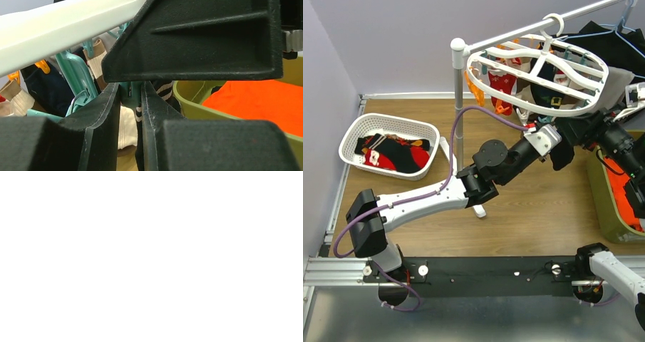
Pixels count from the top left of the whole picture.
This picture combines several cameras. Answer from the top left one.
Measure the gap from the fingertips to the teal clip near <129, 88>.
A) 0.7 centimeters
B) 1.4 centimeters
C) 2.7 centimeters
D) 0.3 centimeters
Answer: C
